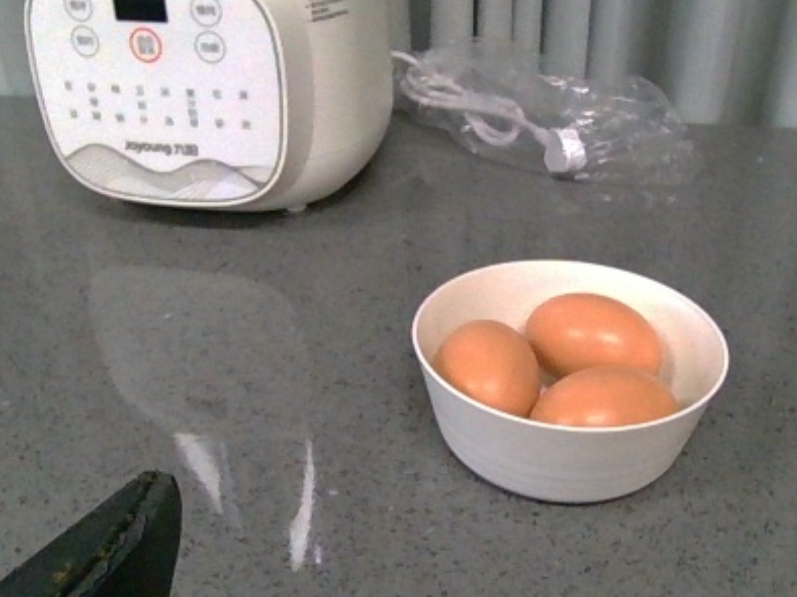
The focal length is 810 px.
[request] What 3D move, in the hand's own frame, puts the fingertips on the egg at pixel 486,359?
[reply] 14 mm right, then 97 mm down, then 178 mm forward
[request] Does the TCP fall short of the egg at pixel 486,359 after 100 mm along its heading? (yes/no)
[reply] yes
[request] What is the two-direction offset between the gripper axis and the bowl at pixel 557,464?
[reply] 36 mm right, then 112 mm down
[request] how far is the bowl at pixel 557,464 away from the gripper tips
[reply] 180 mm
